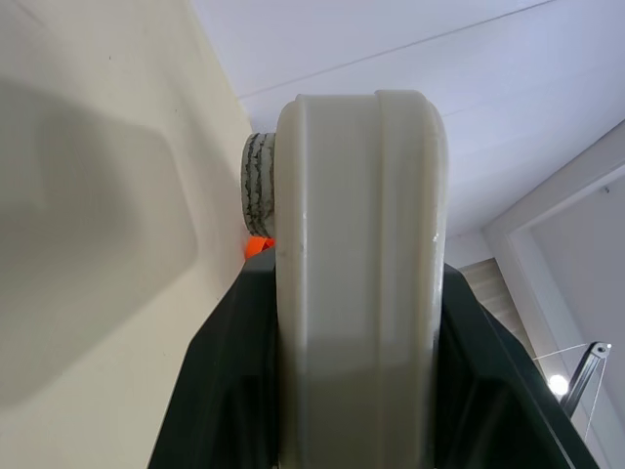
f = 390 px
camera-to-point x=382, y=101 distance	65 mm
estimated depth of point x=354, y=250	63 mm
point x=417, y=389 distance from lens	62 mm
